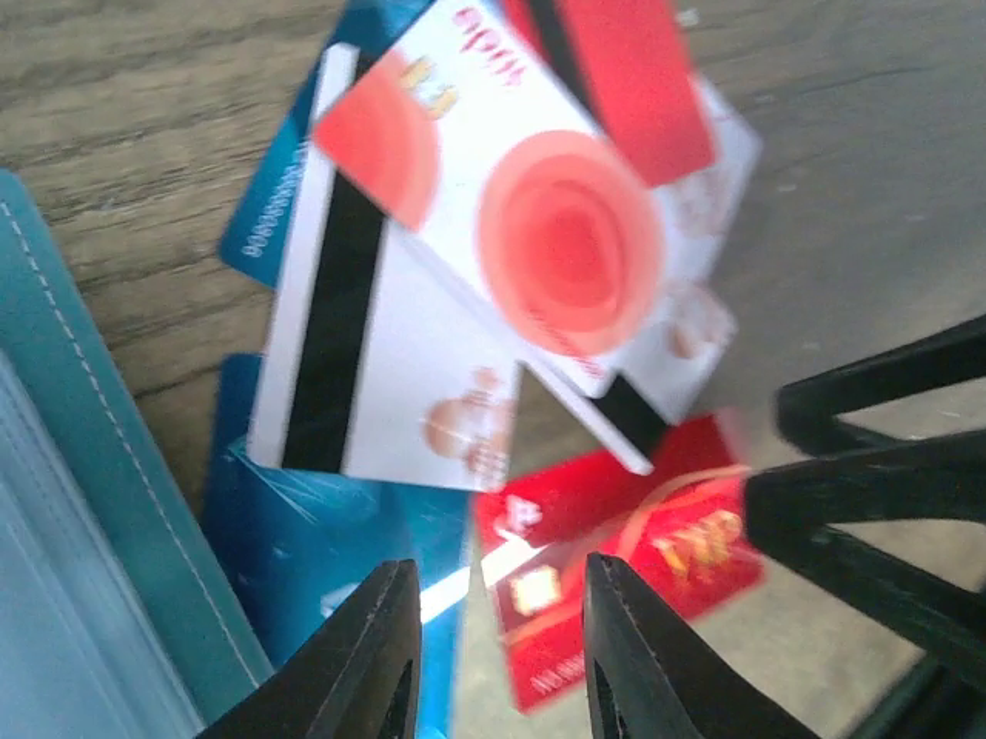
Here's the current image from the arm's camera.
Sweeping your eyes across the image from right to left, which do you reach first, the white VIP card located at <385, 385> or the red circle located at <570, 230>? the red circle
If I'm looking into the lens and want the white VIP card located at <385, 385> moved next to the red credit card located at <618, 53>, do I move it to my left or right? left
